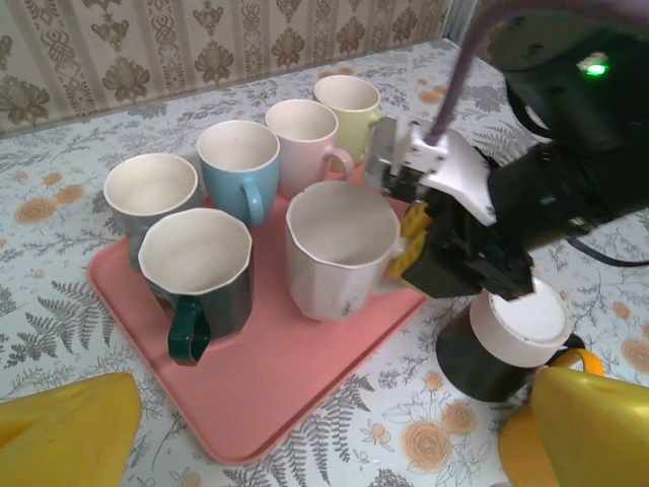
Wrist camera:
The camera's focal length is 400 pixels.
Prompt: Reading the picture upward from its lower edge, which comes last, the mug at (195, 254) or the handle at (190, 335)?
Response: The mug

Prompt: Is the strip of image to the left of the handle narrower than the strip to its right?
Response: Yes

Prompt: Is the handle less or more of a hazard to an arm working on the left side of the view than to one on the right?
Response: More

